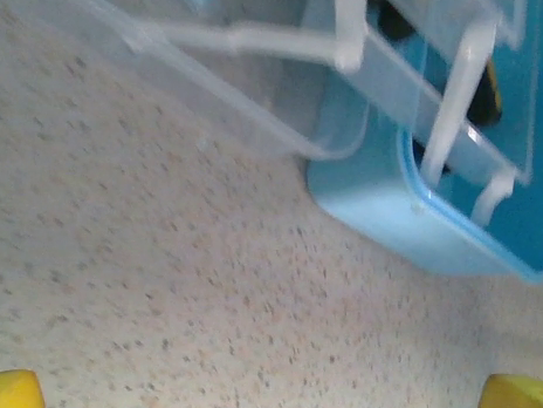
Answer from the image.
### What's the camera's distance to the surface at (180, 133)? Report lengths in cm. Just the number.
21.4

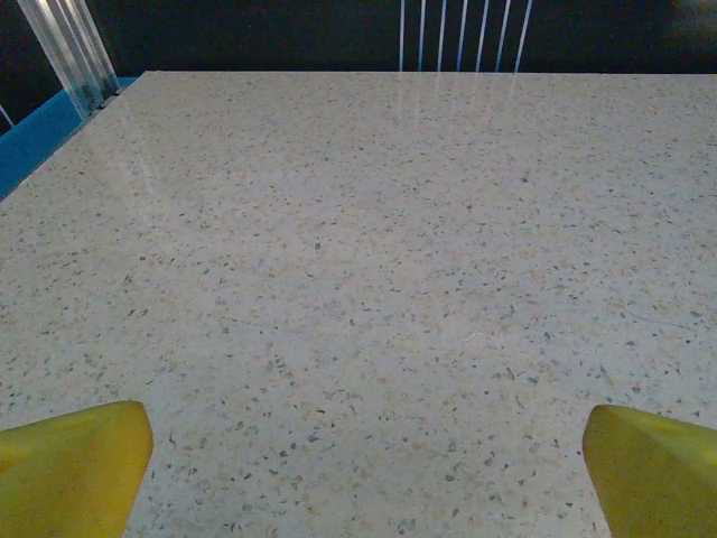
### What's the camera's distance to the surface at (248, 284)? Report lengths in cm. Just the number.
22.7

